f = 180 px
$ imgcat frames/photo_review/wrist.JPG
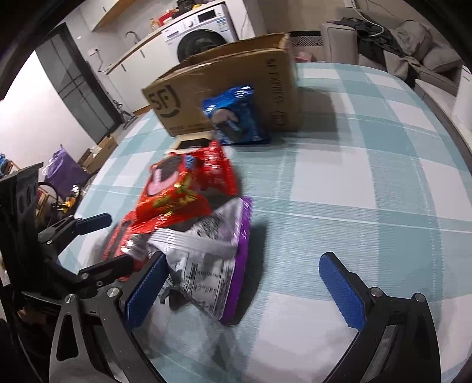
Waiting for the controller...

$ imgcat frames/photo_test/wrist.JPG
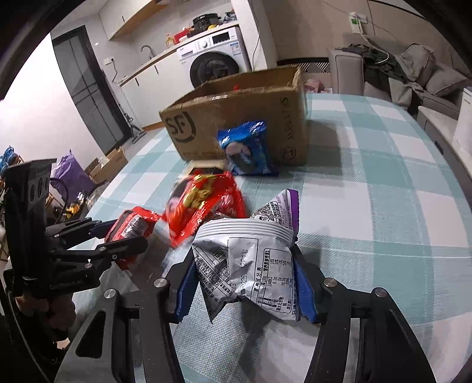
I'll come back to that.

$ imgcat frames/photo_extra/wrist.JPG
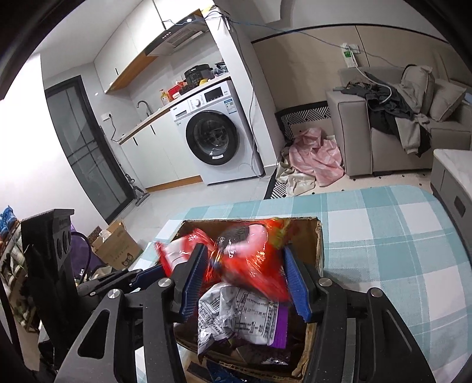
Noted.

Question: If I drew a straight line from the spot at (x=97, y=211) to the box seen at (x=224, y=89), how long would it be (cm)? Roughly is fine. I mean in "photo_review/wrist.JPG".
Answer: 30 centimetres

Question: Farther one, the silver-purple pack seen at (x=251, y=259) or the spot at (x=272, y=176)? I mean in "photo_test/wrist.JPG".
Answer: The spot at (x=272, y=176)

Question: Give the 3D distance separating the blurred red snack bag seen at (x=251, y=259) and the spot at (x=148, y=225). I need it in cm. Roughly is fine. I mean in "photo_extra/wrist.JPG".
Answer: 201 centimetres

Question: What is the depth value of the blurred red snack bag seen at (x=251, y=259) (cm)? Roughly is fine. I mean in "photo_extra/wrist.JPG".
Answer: 12 centimetres

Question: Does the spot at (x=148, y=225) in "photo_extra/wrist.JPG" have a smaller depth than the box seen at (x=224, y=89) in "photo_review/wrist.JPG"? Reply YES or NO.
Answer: NO

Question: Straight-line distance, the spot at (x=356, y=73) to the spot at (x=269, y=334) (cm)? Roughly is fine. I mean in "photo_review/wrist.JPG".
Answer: 53 centimetres

